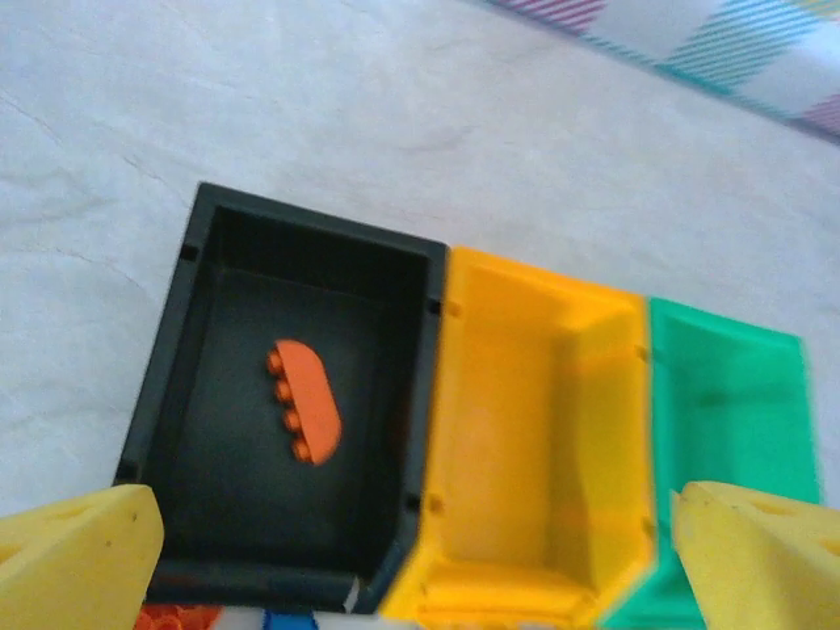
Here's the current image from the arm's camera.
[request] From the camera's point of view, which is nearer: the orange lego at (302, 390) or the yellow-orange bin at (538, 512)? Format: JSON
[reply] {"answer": "orange lego"}
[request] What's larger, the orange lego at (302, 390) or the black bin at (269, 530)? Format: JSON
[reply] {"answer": "black bin"}
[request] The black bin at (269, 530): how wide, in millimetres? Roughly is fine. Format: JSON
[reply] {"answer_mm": 118}
